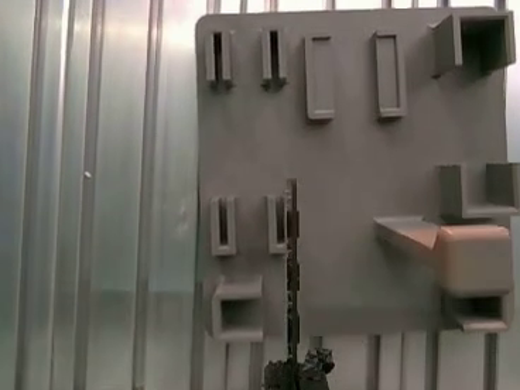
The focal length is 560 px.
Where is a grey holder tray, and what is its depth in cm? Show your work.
Location: (375, 108)
Edge pixels: (354, 12), (363, 333)
Size in the image = √((363 - 354)² + (333 - 12)²) = 321 px
Physical size ≈ 21.5 cm
Distance from the camera = focal length · physical size / size in the image = 560 · 21.5 / 321 = 37.5 cm
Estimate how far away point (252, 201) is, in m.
0.374
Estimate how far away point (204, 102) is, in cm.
37.6
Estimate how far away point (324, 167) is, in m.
0.375
